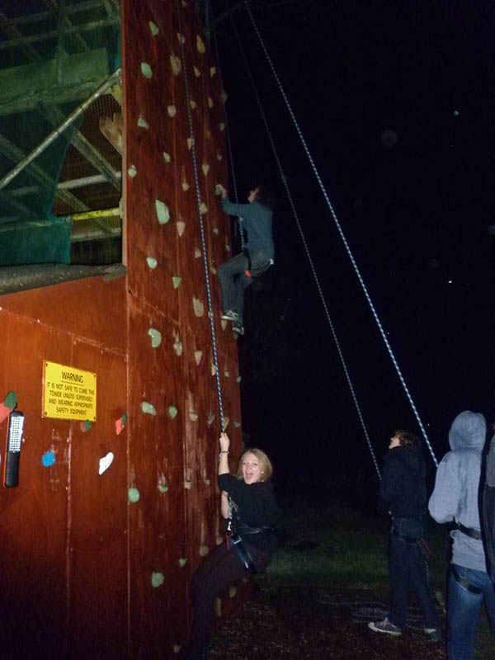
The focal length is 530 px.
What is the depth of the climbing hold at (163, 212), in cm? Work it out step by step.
Endpoints: (157, 199), (162, 225)
Actual span ≈ 18.1 cm
Apparent span = sqrt((162 - 157)^2 + (225 - 199)^2) = 26 px
Distance from the camera = focal length * actual span / apparent span = 530 * 18.1 / 26 = 369.0 cm
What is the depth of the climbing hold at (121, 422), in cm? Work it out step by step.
Endpoints: (126, 413), (116, 433)
Actual span ≈ 14.3 cm
Apparent span = sqrt((126 - 116)^2 + (433 - 413)^2) = 22 px
Distance from the camera = focal length * actual span / apparent span = 530 * 14.3 / 22 = 344.5 cm
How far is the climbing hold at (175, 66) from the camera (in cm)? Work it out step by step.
Endpoints: (172, 54), (176, 76)
Actual span ≈ 22.4 cm
Apparent span = sqrt((176 - 172)^2 + (76 - 54)^2) = 22 px
Distance from the camera = focal length * actual span / apparent span = 530 * 22.4 / 22 = 539.6 cm
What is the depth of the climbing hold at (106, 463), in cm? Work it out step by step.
Endpoints: (114, 454), (98, 471)
Actual span ≈ 11.0 cm
Apparent span = sqrt((114 - 98)^2 + (471 - 454)^2) = 23 px
Distance from the camera = focal length * actual span / apparent span = 530 * 11.0 / 23 = 253.5 cm
